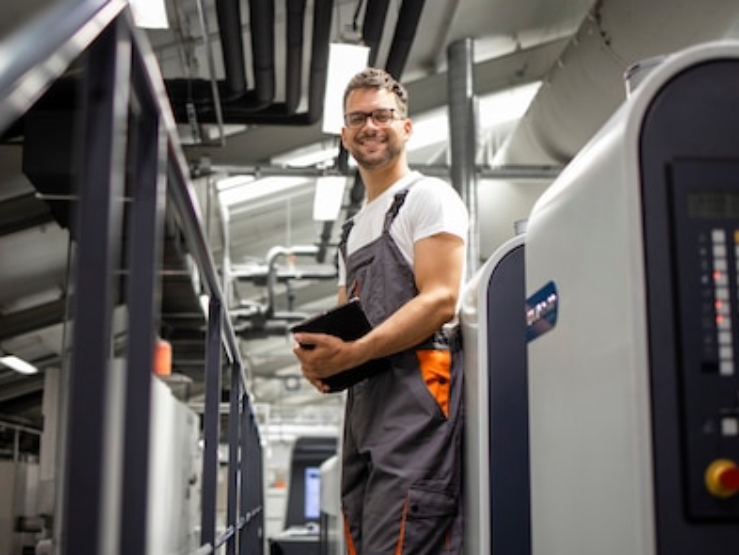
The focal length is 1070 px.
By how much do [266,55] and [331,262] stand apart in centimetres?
493

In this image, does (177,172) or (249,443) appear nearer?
(177,172)

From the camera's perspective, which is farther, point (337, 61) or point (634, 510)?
point (337, 61)

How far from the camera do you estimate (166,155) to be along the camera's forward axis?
4.45ft

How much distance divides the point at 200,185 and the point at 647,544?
26.0 ft

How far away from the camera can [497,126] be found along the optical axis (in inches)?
385

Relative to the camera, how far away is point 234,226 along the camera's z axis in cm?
1098

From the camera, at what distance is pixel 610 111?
639 centimetres

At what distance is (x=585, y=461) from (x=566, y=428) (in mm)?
92

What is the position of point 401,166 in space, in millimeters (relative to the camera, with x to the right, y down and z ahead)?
(72, -251, 2421)

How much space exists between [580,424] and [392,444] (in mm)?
612

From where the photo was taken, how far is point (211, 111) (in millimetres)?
7078

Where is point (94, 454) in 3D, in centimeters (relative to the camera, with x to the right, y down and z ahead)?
(-23, 15, 89)

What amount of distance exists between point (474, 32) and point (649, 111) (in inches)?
258

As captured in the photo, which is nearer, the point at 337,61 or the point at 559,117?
the point at 337,61

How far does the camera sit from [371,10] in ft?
18.6

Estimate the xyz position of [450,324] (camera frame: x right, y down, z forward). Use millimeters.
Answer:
(170, 99, 2268)

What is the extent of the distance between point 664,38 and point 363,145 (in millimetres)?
3539

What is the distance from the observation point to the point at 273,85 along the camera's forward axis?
22.8 feet

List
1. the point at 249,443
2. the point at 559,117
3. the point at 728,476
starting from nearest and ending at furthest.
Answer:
1. the point at 728,476
2. the point at 249,443
3. the point at 559,117

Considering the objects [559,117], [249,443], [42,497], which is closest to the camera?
[249,443]

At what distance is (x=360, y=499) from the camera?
7.12 feet

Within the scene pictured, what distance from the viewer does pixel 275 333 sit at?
11536 mm
